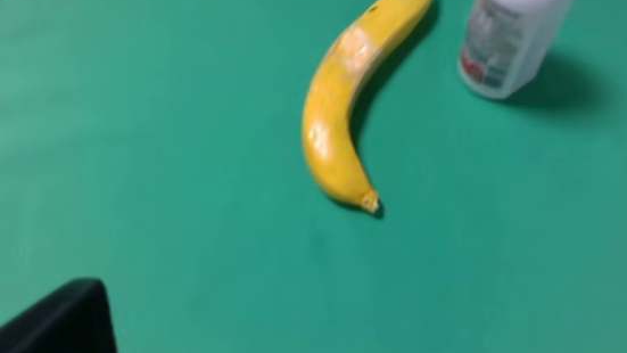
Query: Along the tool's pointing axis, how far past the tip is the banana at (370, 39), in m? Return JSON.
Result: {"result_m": 0.360}
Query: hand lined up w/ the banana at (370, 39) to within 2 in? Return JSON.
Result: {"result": true}
